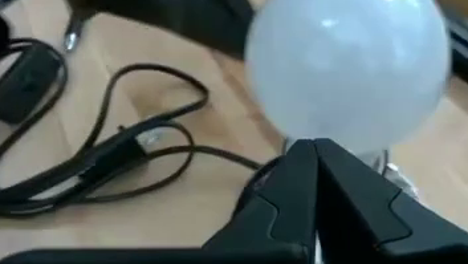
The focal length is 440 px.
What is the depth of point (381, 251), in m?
0.06
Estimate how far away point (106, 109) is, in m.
0.30
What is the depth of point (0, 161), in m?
0.27
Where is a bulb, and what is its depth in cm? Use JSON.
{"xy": [349, 53], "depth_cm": 11.6}
